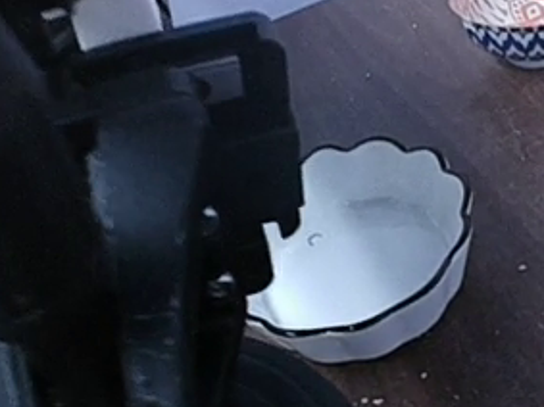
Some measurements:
Prompt: Is point [485, 340] or is point [468, 16] the farther one from the camera?
Response: Point [468, 16].

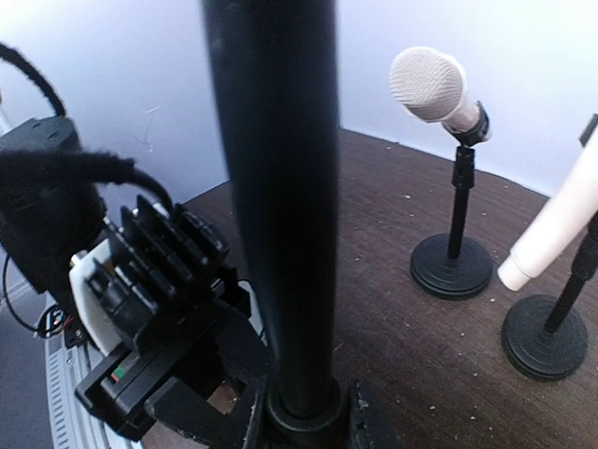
Prompt: Is point [566, 229] or is point [373, 350] the farther one from the camera?
Response: Point [373, 350].

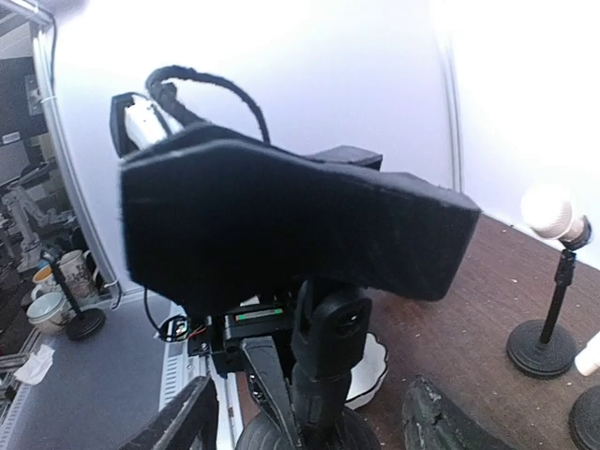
Prompt: Is point [227, 381] or is point [429, 284] the farther one from the camera?
Response: Point [227, 381].

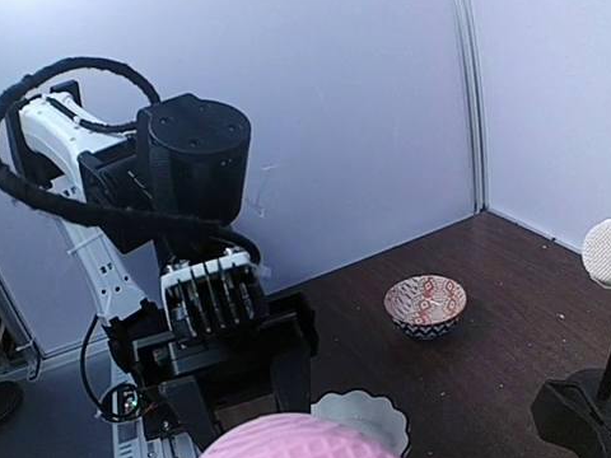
Prompt: Is point [176, 299] or is point [289, 138] the farther one from the camera?
Response: Point [289, 138].

